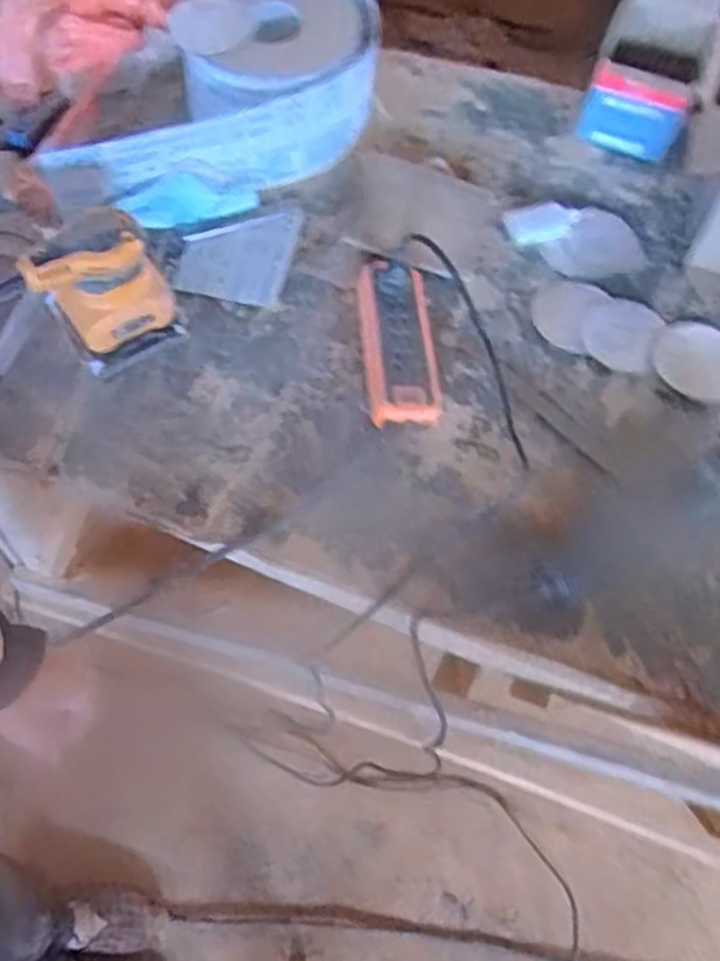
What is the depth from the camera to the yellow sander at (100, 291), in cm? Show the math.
Edges: (64, 227), (142, 353)
Actual size across the line of sight ~ 14.5 cm
Apparent size = sqrt((142 - 64)**2 + (353 - 227)**2) = 148 px
Focal length ~ 790 px
Depth = focal length * actual size / apparent size = 790 * 14.5 / 148 = 77.4 cm
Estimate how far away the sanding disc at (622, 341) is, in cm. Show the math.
Edges: (582, 322), (652, 349)
Actual size across the line of sight ~ 8.1 cm
Apparent size = sqrt((652 - 582)**2 + (349 - 322)**2) = 75 px
Depth = focal length * actual size / apparent size = 790 * 8.1 / 75 = 85.3 cm
